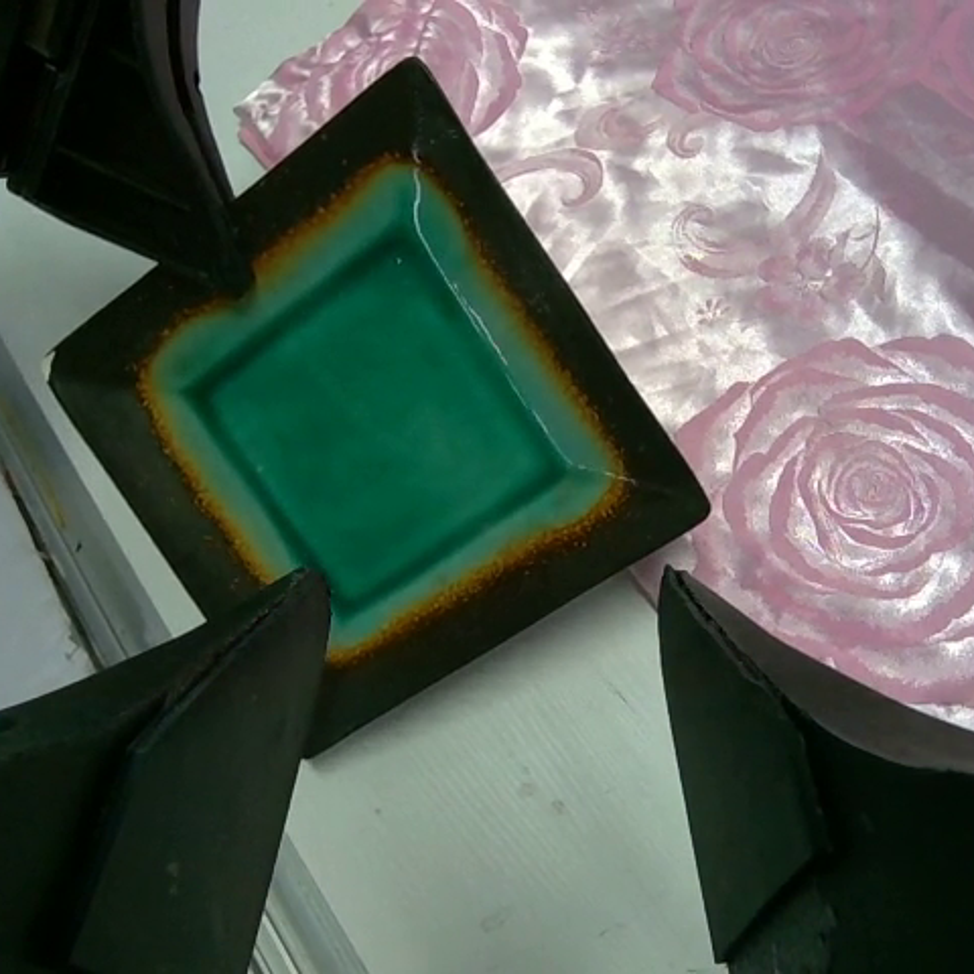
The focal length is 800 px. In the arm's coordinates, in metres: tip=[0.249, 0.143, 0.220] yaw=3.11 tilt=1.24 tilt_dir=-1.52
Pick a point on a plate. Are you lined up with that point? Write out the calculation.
Plate: pixel (410, 421)
Going straight down, the gripper lands at: (616, 697)
Offset right in the image ≈ -0.075 m
Offset up in the image ≈ 0.107 m
Image right, in the arm's axes = (cos(yaw), sin(yaw)) = (cos(3.11), sin(3.11)) = (-1.000, 0.032)
Image up, in the arm's axes = (-sin(yaw), cos(yaw)) = (-0.032, -1.000)
Move = offset right × image right + offset up × image up = -0.075 × (-1.000, 0.032) + 0.107 × (-0.032, -1.000) = (0.072, -0.109) m
New position = tip + move = (0.249, 0.143) + (0.072, -0.109) = (0.321, 0.034) m
Distance to move = √(0.072² + (-0.109)²) = 0.131 m
Lined up (within 0.02 m)? 0.131 ≥ 0.02, so no
